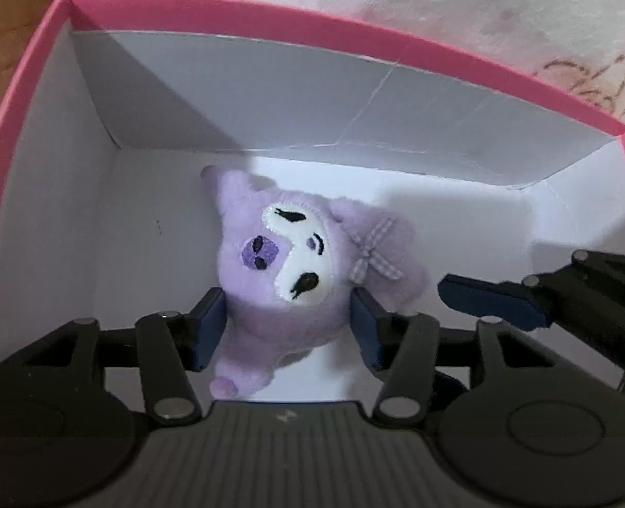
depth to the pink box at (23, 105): 8cm
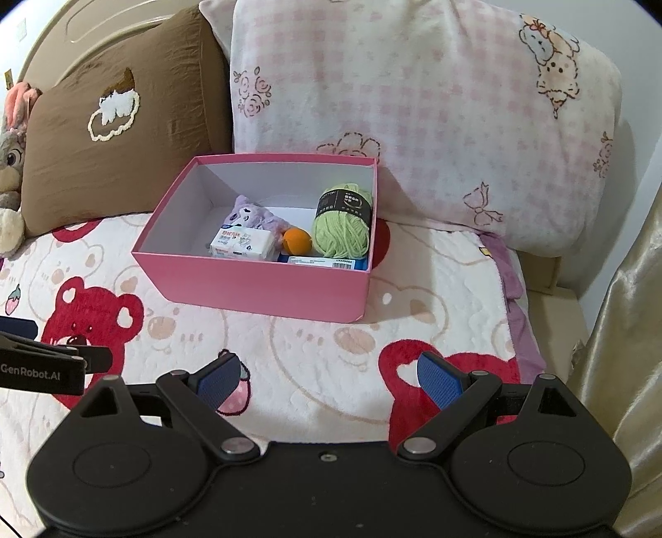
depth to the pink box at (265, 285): 32cm
